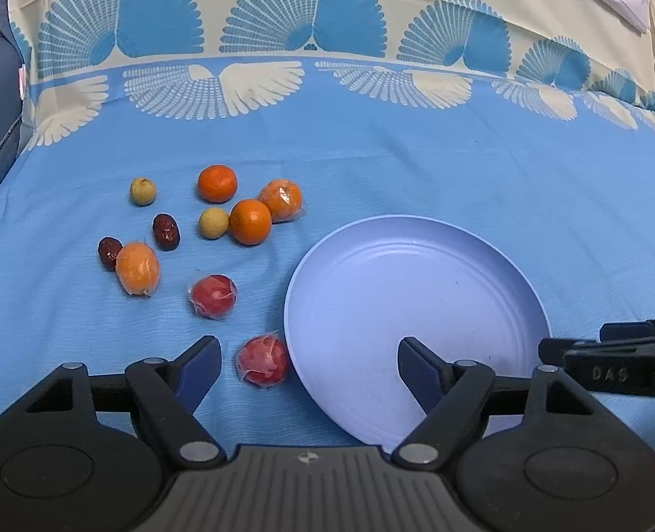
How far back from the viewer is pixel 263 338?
0.756 ft

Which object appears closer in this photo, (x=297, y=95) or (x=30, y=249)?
(x=30, y=249)

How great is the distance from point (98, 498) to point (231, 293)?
215 mm

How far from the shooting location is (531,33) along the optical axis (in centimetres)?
59.7

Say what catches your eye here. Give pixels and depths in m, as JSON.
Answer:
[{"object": "lavender plate", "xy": [498, 279], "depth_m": 0.297}, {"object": "blue cloth", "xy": [423, 159], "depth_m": 0.412}]

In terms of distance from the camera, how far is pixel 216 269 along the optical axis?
0.289 metres

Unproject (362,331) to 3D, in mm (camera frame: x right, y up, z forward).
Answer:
(25, -47, 261)

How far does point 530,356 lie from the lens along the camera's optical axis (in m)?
0.252

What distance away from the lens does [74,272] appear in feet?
0.866

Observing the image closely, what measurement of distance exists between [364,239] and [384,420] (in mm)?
141

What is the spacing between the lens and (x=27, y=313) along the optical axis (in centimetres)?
23.0

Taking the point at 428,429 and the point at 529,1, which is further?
the point at 529,1

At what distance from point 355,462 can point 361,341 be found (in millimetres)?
198

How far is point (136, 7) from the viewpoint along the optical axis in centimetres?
38.9

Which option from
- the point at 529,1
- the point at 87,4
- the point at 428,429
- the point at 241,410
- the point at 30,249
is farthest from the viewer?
the point at 529,1

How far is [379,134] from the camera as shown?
0.436 meters

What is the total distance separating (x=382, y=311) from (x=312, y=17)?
0.482 metres

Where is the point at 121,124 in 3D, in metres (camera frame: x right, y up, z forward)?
(-0.270, 0.185, 0.411)
